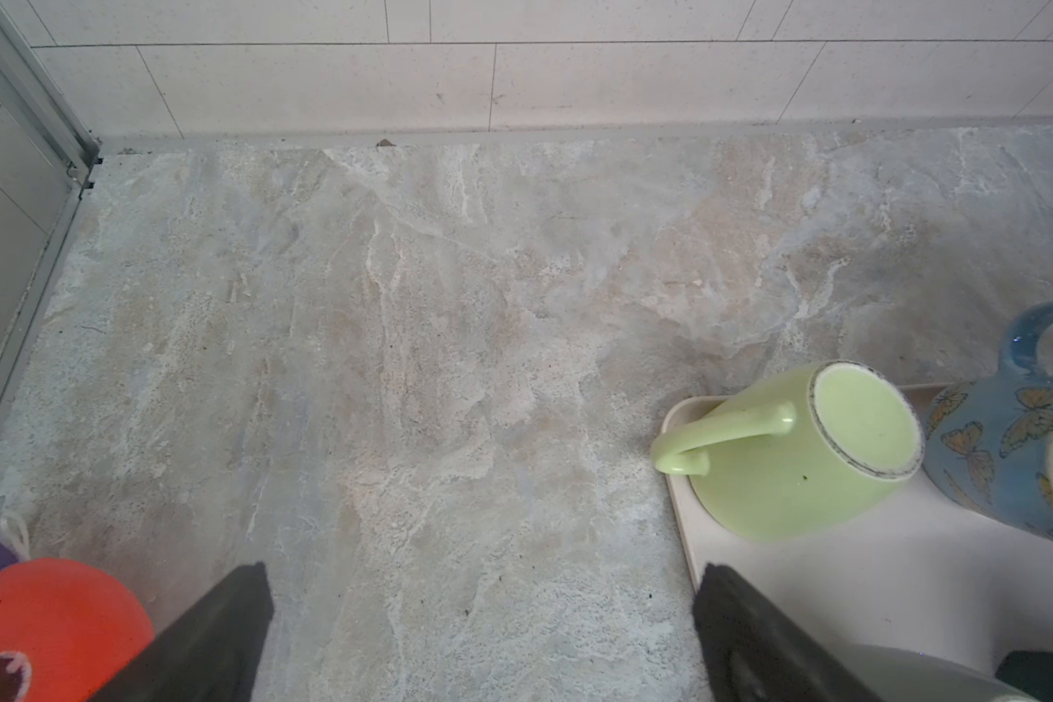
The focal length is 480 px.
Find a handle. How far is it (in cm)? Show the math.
Position in the image: (680, 447)
Edges: (653, 465), (795, 411)
Span in pixels = sqrt((795 - 653)^2 + (465 - 411)^2) = 152 px
Actual span: about 8.5 cm
Depth = focal length * actual span / span in pixels = 480 * 8.5 / 152 = 26.8 cm
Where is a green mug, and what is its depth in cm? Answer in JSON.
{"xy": [805, 447], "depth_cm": 23.9}
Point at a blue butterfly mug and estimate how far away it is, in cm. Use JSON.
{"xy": [1046, 447], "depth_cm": 24.2}
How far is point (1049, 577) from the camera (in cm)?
30.7
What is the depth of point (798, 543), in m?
0.309
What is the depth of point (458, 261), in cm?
40.3
